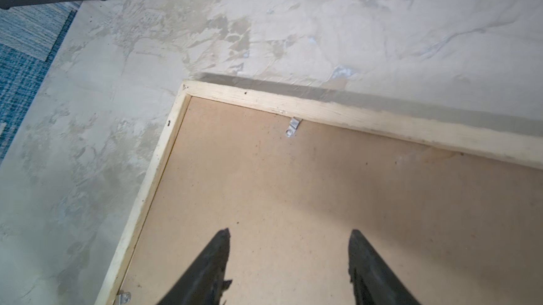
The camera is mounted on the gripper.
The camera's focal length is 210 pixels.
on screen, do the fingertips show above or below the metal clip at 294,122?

below

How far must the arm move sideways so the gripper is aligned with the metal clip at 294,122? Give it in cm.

right by 0.8 centimetres

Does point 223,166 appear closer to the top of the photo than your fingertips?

yes

